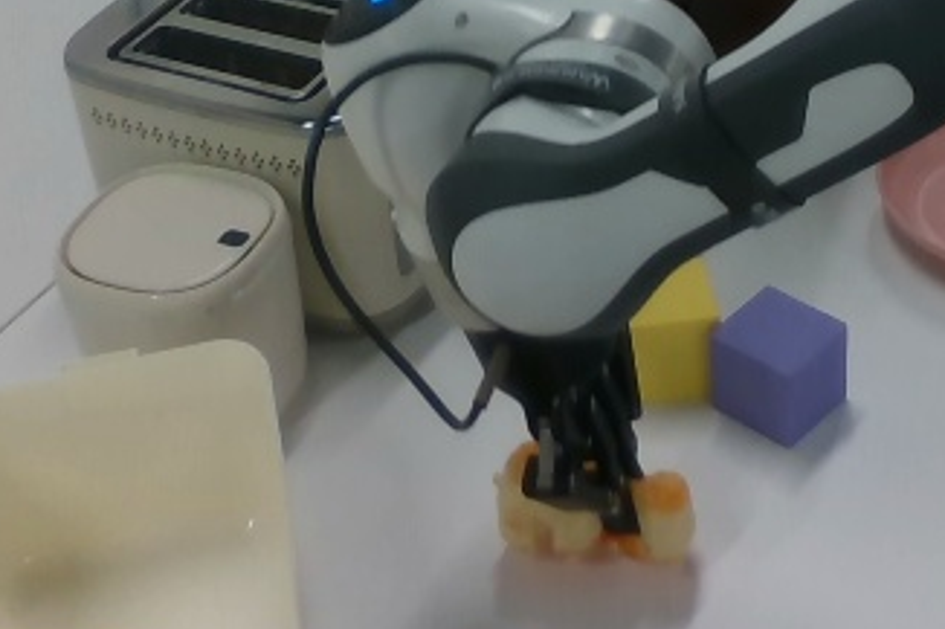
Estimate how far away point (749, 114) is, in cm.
65.7
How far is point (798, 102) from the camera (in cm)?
64.9
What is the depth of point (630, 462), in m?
0.976
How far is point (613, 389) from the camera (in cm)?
94.3
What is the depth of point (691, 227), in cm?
68.8
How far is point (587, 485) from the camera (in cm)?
91.1
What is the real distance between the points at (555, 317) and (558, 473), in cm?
21.1
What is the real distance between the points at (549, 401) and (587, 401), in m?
0.032
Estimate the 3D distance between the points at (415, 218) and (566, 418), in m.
0.144
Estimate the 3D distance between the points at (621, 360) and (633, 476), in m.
0.065
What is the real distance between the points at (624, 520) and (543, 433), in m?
0.089
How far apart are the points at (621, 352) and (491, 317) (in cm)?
26.5
